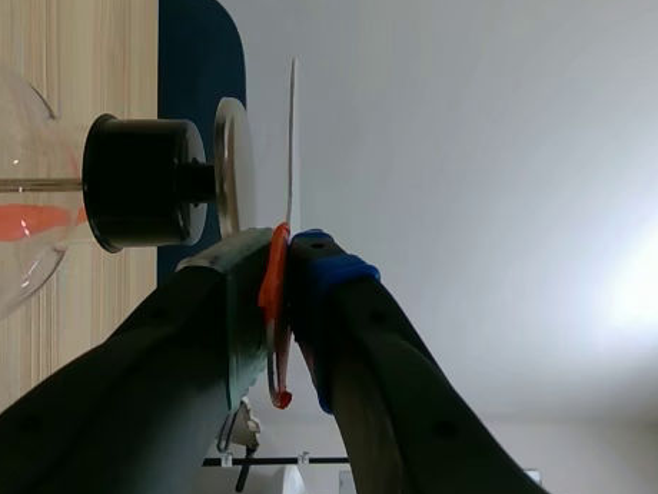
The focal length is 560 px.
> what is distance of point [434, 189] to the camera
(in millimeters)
1343
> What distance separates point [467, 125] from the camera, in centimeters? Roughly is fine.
120
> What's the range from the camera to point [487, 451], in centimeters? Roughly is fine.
6
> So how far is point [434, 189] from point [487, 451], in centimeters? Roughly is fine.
131
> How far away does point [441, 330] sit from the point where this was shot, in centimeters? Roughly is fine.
184
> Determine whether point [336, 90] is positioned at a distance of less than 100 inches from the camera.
yes
